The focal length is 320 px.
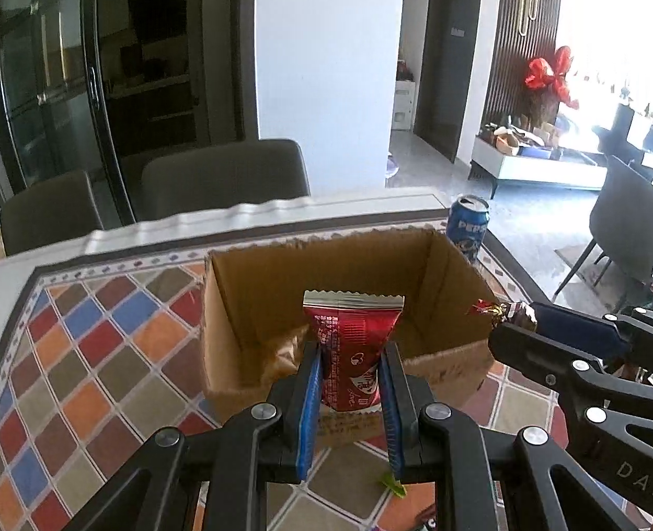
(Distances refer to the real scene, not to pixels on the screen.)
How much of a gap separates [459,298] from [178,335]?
34.5cm

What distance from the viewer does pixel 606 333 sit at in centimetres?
10.2

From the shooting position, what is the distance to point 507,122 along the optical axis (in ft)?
6.532

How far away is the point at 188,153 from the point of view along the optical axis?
1.991ft

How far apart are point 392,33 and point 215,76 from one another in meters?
0.782

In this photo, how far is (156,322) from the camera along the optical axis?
15.83 inches

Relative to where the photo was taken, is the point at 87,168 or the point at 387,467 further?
the point at 87,168

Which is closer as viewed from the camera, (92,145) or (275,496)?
(275,496)

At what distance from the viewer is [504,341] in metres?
0.119

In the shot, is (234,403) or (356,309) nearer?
(356,309)

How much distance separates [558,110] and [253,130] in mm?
2422

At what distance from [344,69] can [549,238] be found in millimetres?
1703

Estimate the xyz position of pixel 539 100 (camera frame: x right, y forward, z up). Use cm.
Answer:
(166.7, 189.2, 133.6)

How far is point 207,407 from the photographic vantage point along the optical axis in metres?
0.312

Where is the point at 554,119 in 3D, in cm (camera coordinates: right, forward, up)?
(186.8, 197.3, 124.1)

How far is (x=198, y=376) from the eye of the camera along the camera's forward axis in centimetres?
34.2

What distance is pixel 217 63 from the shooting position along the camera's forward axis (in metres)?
1.144

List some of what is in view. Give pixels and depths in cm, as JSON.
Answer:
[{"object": "table", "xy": [108, 359], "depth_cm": 34.9}, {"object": "red packet", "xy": [350, 353], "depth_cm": 11.2}]
